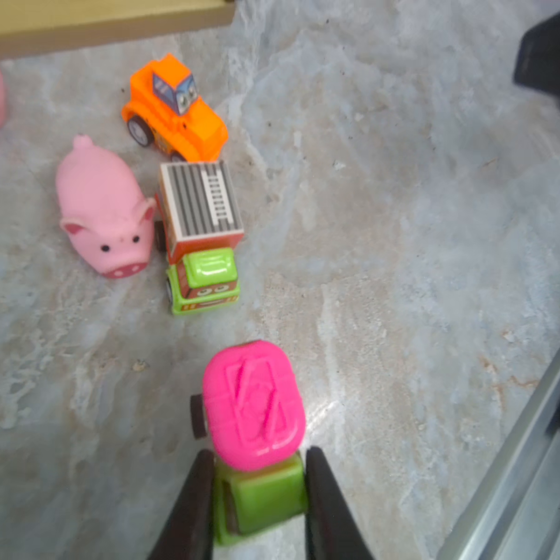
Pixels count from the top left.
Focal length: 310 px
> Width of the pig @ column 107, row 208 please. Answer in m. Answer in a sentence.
To grasp the pig @ column 107, row 208, the gripper must open about 0.032 m.
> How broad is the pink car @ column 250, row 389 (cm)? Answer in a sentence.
Measured across, the pink car @ column 250, row 389 comes to 2.4 cm.
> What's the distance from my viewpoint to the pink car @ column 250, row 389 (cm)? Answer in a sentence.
The z-distance from the camera to the pink car @ column 250, row 389 is 8.0 cm.
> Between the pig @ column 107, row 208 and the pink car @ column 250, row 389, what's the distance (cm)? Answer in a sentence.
Going straight from the pig @ column 107, row 208 to the pink car @ column 250, row 389 covers 8.2 cm.
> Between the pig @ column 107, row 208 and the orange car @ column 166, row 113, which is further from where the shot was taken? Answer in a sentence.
For the orange car @ column 166, row 113 versus the pig @ column 107, row 208, the deeper object is the orange car.
